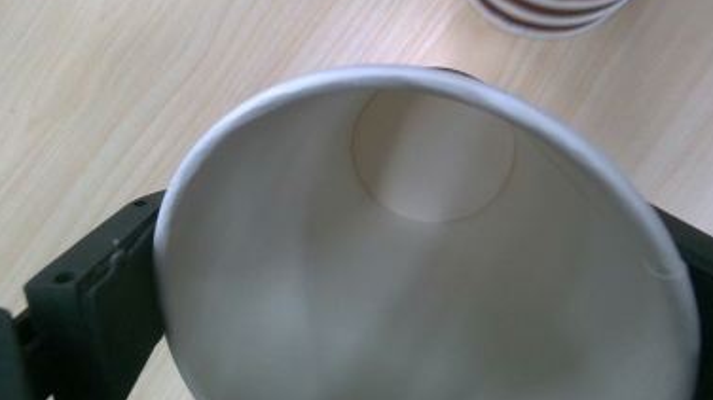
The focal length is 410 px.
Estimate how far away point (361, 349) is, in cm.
10.1
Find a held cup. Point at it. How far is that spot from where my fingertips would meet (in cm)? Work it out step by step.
Where the fingertips would meet: at (374, 203), depth ~ 11.4 cm
Held cup: at (431, 262), depth ~ 13.0 cm
Ahead = object depth - fingertip depth = 13.0 - 11.4 = 1.6 cm
Right of the fingertips ~ 1.9 cm
Down from the fingertips ~ 2.0 cm
Total distance = sqrt(ahead**2 + right**2 + down**2) = sqrt(1.6**2 + 1.9**2 + 2.0**2) = 3.2 cm
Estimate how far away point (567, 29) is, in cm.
19.2
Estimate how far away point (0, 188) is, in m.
0.214
